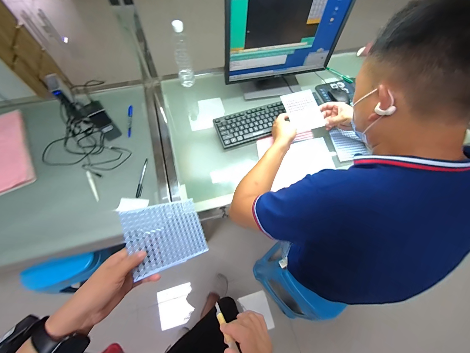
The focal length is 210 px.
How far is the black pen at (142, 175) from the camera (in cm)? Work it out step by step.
Edges: (145, 158), (137, 198)
Actual span across the view ~ 13.1 cm
Span in the image = sqrt((145 - 137)**2 + (198 - 158)**2) = 41 px
Distance from the camera = focal length * actual span / span in the image = 210 * 13.1 / 41 = 67.1 cm
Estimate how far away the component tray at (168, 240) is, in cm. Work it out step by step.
Edges: (126, 247), (203, 230)
Actual span across the view ~ 15.3 cm
Span in the image = sqrt((203 - 126)**2 + (247 - 230)**2) = 79 px
Distance from the camera = focal length * actual span / span in the image = 210 * 15.3 / 79 = 40.7 cm
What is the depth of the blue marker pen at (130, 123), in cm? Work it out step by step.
Edges: (130, 105), (128, 137)
Actual span across the view ~ 11.8 cm
Span in the image = sqrt((130 - 128)**2 + (137 - 105)**2) = 32 px
Distance from the camera = focal length * actual span / span in the image = 210 * 11.8 / 32 = 77.4 cm
